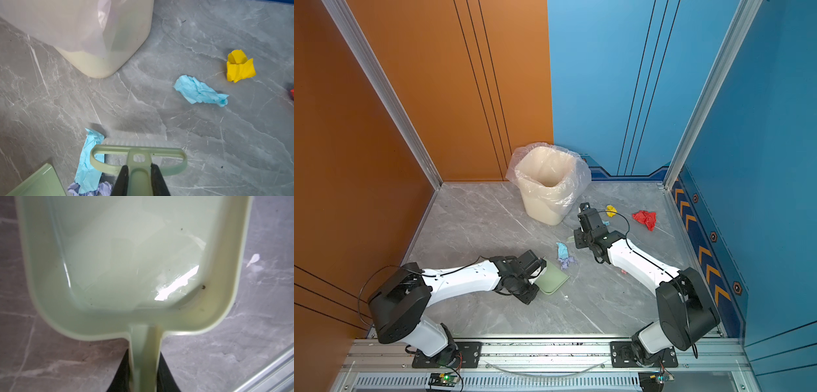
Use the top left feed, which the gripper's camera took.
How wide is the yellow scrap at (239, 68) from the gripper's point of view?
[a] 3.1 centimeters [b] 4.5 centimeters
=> [b] 4.5 centimeters
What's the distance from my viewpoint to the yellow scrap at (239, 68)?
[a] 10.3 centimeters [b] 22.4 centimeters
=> [b] 22.4 centimeters
